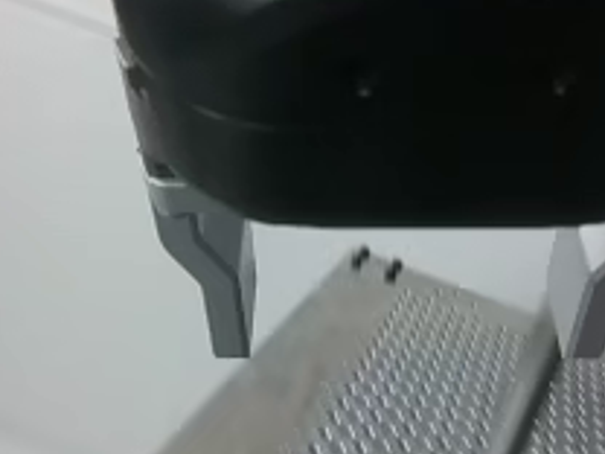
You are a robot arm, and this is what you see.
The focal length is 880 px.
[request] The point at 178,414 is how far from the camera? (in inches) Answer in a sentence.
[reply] Looking through the camera, the point at 178,414 is about 55.3 in away.
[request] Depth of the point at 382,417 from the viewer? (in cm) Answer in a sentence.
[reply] The estimated depth of the point at 382,417 from the camera is 48.6 cm.
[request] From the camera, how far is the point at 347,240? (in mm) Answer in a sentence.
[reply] Looking through the camera, the point at 347,240 is about 1261 mm away.
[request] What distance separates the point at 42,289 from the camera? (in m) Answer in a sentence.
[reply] The point at 42,289 appears at a camera distance of 1.420 m.
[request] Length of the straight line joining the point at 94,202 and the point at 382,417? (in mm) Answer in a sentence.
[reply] The real-world distance between the point at 94,202 and the point at 382,417 is approximately 952 mm.
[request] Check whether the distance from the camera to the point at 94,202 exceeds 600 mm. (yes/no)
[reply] Yes.
